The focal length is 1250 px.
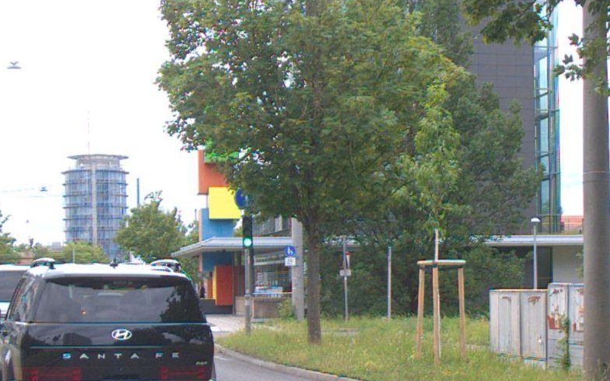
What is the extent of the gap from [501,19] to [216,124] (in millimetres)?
14716

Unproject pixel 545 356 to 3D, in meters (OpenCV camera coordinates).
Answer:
(3.80, 2.49, 19.46)

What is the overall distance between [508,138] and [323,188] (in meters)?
24.8

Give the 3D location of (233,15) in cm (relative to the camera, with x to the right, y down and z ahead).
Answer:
(-159, -375, 2851)

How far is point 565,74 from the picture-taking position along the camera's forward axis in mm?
14381

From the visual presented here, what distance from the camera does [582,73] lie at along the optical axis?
563 inches

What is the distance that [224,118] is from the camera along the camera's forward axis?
93.5ft

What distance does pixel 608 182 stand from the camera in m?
15.7

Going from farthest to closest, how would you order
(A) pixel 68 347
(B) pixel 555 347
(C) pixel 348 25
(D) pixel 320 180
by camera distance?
(D) pixel 320 180, (C) pixel 348 25, (B) pixel 555 347, (A) pixel 68 347

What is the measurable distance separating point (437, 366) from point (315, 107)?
893cm

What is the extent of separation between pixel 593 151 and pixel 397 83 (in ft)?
36.0

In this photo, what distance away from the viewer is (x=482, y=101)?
51.8m

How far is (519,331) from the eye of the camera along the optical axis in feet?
66.9

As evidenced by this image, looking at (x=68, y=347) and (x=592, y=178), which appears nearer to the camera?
(x=68, y=347)

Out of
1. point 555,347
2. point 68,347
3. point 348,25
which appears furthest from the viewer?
point 348,25

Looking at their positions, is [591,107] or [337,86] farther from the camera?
[337,86]

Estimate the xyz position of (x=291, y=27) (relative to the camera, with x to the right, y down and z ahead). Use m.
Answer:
(-0.26, -3.27, 26.63)

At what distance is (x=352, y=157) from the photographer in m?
25.9

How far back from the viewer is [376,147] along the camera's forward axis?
1169 inches

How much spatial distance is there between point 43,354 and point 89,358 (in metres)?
0.41

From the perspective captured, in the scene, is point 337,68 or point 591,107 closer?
point 591,107

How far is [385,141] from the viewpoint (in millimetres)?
26258

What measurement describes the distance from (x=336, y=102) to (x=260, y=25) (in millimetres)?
2357
